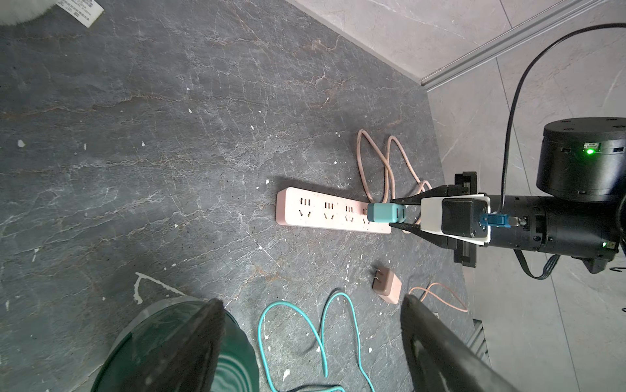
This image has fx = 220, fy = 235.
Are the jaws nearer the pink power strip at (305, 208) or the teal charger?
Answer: the pink power strip
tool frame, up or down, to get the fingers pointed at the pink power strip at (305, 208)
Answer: down
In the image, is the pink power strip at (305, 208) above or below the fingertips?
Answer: above
